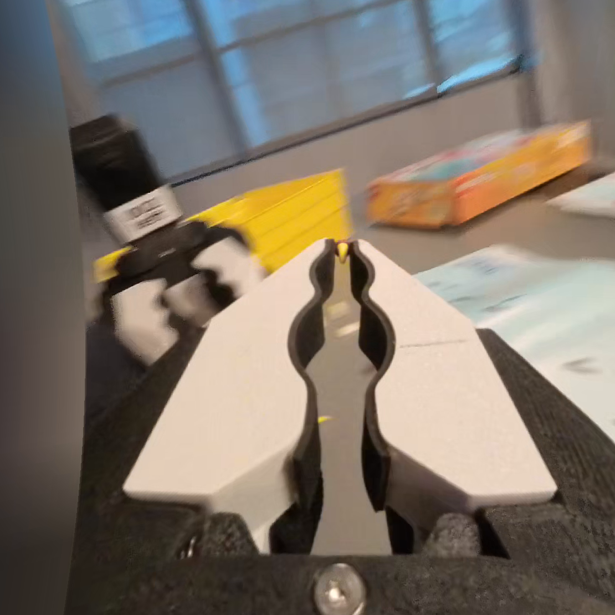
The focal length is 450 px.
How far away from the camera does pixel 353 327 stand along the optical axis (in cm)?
40.2

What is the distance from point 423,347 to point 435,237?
1.654 ft

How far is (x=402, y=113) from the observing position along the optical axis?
310.1cm

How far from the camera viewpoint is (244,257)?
267mm

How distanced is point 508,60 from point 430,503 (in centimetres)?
393.7

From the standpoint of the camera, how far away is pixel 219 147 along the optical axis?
3044 mm

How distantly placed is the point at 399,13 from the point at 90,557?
3.617 meters

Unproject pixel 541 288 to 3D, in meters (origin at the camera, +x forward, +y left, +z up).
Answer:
(0.320, -0.176, 0.014)

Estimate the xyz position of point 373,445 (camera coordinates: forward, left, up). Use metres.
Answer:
(0.073, -0.011, -0.022)

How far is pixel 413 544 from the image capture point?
0.198 meters

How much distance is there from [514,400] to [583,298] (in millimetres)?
274

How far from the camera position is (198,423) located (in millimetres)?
78

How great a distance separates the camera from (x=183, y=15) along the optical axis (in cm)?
275.8

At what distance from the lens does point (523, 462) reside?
6.7 centimetres

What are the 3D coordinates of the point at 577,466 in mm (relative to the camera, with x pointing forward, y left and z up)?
(66, -41, -24)

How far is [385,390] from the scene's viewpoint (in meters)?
0.081
